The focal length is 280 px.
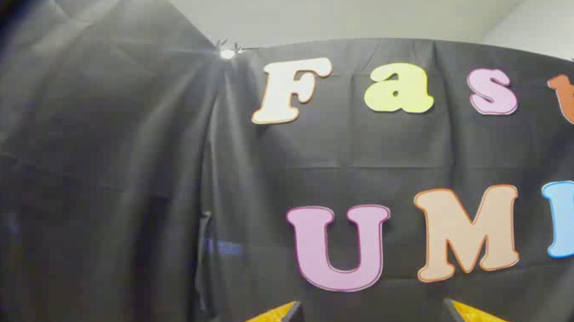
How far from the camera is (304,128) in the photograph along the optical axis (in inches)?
36.09

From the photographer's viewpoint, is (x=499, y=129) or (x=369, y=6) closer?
(x=499, y=129)

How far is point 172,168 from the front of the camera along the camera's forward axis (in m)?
0.85

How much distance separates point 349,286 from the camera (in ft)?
2.30

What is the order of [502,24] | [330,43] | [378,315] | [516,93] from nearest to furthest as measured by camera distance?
[378,315], [516,93], [330,43], [502,24]

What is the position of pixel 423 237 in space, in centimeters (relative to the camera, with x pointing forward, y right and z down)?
(68.5, 37.9, 25.0)

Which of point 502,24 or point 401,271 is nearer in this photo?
point 401,271

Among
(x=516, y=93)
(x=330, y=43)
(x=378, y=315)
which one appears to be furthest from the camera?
(x=330, y=43)

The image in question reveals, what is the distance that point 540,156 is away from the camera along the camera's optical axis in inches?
25.60

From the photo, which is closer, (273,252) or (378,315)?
(378,315)

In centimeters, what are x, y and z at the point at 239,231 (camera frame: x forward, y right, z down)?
(85.1, -16.1, 24.3)

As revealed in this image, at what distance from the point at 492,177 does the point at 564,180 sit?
313 millimetres

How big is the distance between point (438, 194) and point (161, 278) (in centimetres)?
87.5

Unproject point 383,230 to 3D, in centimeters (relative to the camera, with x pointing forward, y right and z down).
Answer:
(72.8, 26.9, 22.6)

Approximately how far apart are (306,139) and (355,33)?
1.92 metres

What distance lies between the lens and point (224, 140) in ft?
3.16

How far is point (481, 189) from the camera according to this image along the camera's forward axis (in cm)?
68.1

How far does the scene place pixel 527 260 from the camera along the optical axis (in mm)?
550

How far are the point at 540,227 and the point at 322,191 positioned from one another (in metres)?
0.73

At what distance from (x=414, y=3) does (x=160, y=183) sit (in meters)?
2.46

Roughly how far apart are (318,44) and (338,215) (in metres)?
0.79

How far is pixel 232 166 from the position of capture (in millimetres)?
923

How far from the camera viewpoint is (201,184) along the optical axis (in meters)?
0.92
